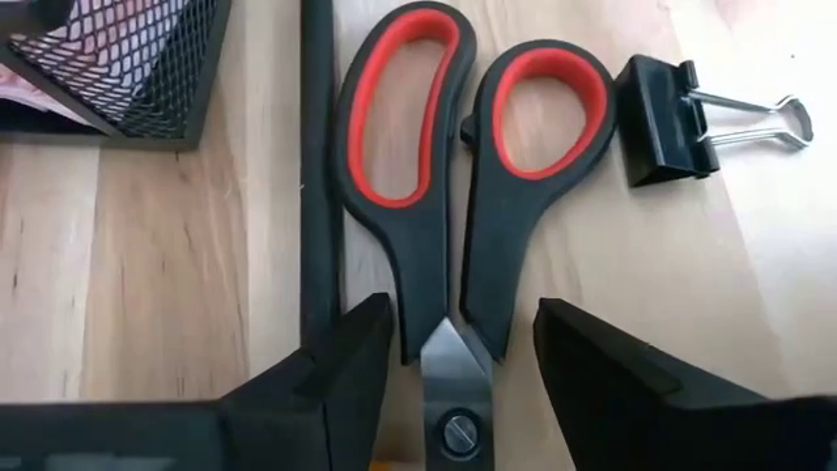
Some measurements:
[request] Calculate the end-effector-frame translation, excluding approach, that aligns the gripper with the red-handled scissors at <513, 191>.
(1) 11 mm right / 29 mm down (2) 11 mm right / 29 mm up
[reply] 2
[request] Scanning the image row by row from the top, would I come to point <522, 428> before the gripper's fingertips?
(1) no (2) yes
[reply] 1
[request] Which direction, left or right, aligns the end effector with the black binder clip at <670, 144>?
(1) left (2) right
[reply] 2
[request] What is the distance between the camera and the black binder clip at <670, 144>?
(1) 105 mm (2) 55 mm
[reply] 1
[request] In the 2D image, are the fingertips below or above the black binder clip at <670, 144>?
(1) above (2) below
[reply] 2
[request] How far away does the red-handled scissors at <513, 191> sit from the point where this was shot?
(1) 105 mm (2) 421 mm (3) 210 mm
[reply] 1
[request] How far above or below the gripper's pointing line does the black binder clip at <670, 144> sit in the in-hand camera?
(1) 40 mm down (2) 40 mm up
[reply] 2
